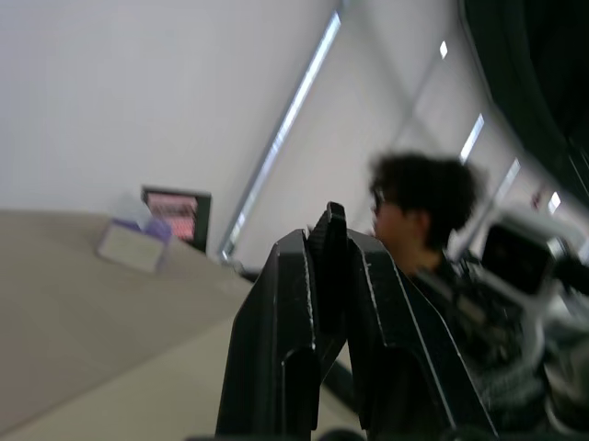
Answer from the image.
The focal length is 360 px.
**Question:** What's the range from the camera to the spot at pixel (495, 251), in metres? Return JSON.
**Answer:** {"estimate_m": 0.23}

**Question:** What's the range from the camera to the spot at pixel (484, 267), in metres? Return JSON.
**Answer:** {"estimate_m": 0.24}

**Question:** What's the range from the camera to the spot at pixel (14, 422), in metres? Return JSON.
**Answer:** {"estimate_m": 0.27}

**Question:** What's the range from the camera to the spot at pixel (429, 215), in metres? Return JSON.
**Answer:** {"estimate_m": 0.84}

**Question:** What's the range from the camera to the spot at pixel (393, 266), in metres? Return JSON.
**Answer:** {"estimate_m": 0.08}

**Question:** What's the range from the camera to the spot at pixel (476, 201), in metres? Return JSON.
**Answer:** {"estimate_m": 0.87}

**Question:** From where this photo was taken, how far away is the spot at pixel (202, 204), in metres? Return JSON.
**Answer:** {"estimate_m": 1.10}

